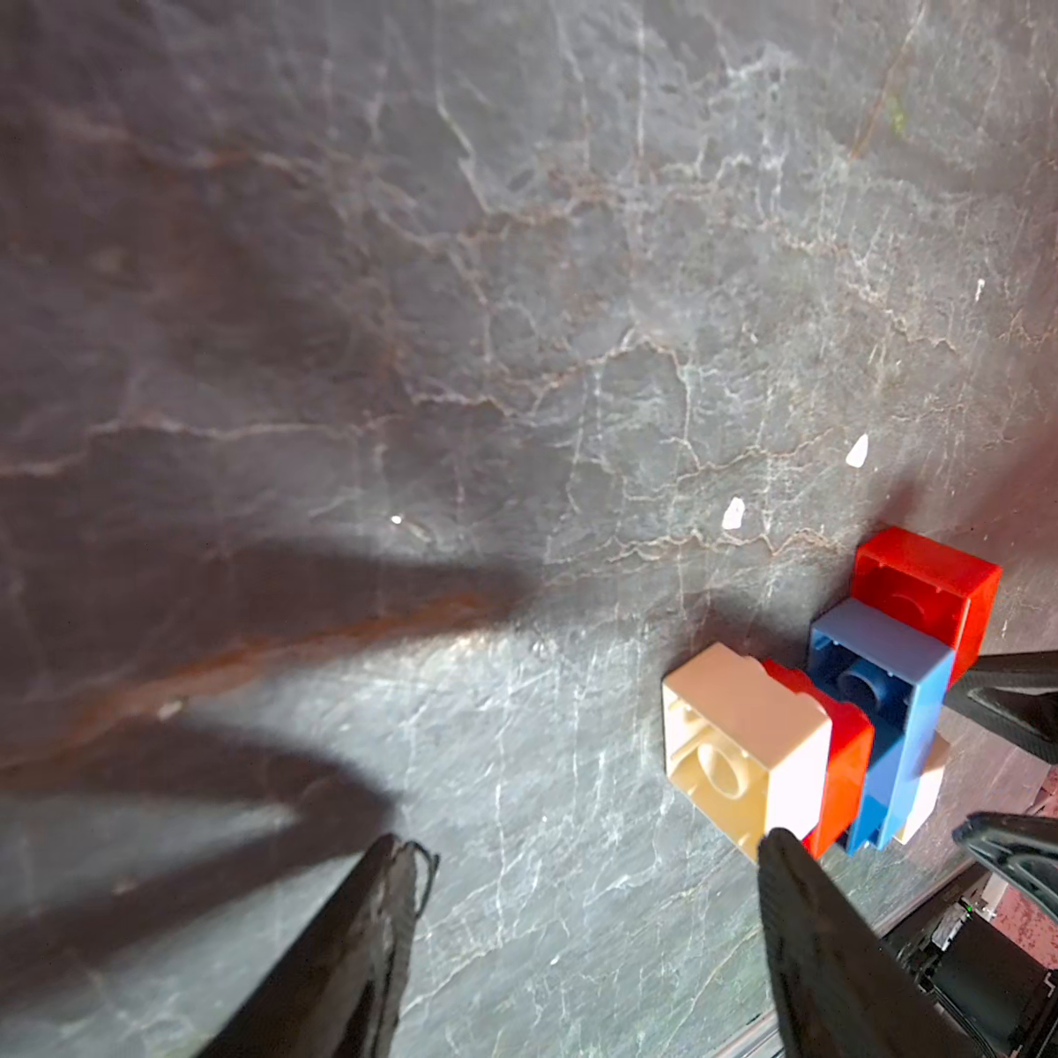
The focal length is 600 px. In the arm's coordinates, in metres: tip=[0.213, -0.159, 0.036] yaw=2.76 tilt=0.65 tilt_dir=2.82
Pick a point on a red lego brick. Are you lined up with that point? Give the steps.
Red lego brick: pixel (922, 582)
Spot straight below the gripper: (502, 759)
Gap right in the picture ~ 0.120 m
Gap up in the picture ~ 0.005 m
Picture right, in the arm's axes = (cos(yaw), sin(yaw)) = (cos(2.76), sin(2.76)) = (-0.928, 0.372)
Picture up, in the arm's axes = (-sin(yaw), cos(yaw)) = (-0.372, -0.928)
Move = gap right * picture right + gap up * picture up = 0.120 * (-0.928, 0.372) + 0.005 * (-0.372, -0.928) = (-0.113, 0.040) m
Goal = tip + move = (0.213, -0.159) + (-0.113, 0.040) = (0.100, -0.119) m
Distance to move = sqrt((-0.113)**2 + 0.040**2) = 0.120 m
Lined up (within 0.02 m)? 0.120 >= 0.02, so no
